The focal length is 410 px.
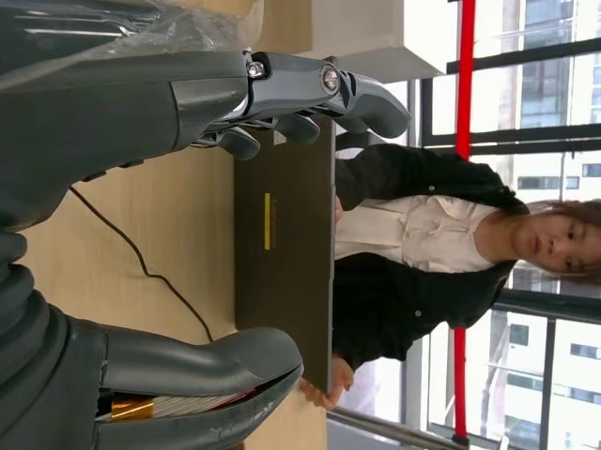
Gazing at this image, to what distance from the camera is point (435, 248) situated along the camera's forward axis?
0.884 metres

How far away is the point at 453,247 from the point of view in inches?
34.33

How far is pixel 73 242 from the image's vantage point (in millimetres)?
409

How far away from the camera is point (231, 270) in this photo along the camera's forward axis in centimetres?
62.7

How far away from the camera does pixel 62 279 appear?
0.399 metres

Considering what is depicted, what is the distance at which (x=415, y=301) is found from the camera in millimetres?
880
